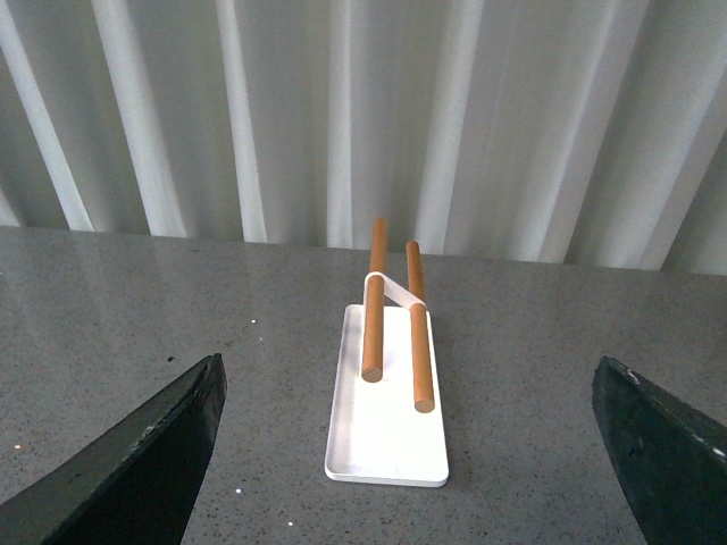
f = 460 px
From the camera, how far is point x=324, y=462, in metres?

0.399 metres.

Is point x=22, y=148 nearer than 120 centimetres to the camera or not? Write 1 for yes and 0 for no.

1

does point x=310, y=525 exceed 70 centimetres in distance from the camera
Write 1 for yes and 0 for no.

0

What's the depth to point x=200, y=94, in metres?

0.648 metres.

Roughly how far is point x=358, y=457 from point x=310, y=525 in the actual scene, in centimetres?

7.2 centimetres.

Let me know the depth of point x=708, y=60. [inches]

21.8 inches.

